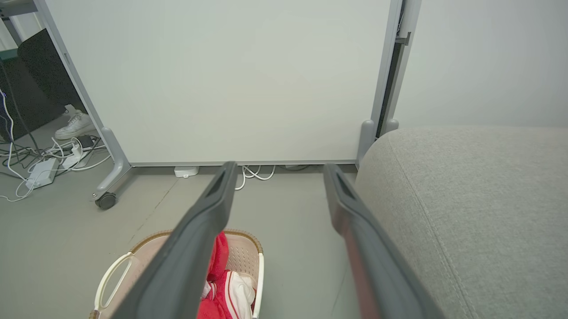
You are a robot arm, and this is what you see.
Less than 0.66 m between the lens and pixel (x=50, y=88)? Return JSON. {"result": false}
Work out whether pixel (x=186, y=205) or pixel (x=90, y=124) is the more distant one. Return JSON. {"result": "pixel (x=90, y=124)"}
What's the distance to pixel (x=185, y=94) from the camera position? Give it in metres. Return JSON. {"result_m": 0.698}
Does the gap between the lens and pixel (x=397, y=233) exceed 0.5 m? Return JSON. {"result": false}
